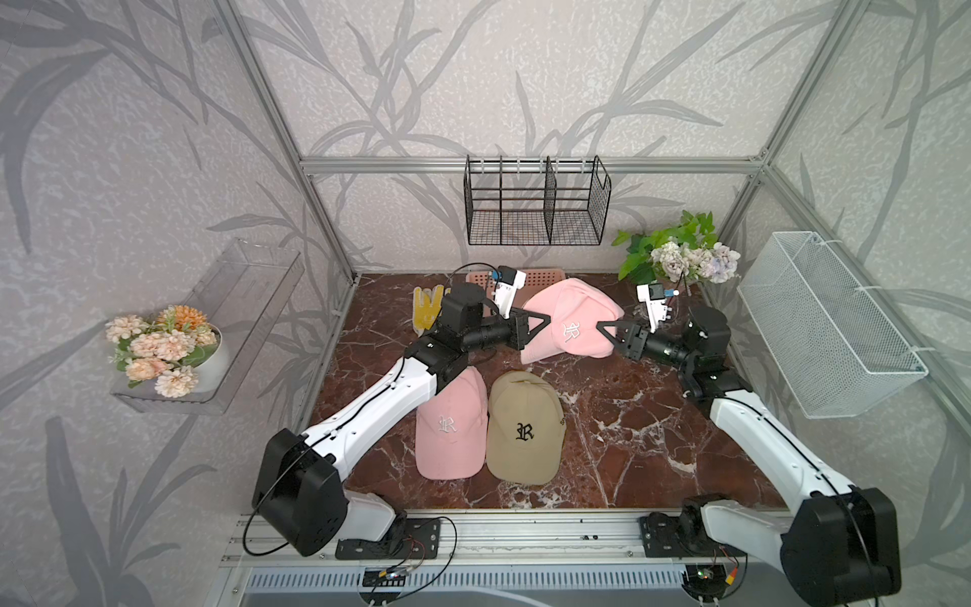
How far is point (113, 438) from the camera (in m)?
0.536
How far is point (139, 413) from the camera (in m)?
0.569
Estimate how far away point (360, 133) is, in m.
0.918
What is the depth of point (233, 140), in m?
0.762
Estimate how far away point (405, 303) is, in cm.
115.3
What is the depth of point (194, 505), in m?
0.673
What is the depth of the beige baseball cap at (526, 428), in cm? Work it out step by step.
Edges: (486, 428), (566, 428)
Actual size ≈ 18.7 cm
Size in the image = 566 - 486 = 80 px
Focal length ≈ 370 px
Distance from the camera = focal length × actual size / size in the image = 370 × 18.7 / 80 = 86.5 cm
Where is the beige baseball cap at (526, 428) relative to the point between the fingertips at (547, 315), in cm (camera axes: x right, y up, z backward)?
-3.7, -25.5, -9.9
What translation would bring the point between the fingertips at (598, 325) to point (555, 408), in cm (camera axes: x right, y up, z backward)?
-7.3, -19.9, -10.8
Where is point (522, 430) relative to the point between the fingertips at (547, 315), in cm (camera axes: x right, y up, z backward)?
-4.7, -25.8, -9.5
